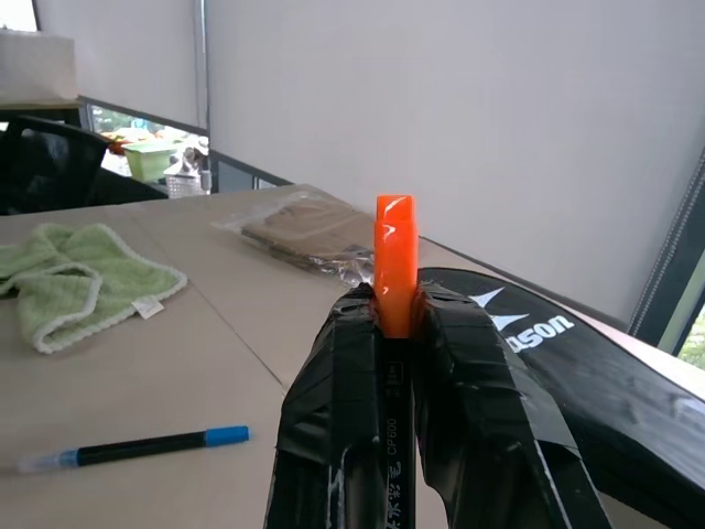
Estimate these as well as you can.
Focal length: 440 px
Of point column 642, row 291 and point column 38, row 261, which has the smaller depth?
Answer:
point column 38, row 261
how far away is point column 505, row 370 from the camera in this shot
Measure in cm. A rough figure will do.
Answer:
approx. 6 cm
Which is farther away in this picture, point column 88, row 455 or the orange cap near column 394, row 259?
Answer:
point column 88, row 455
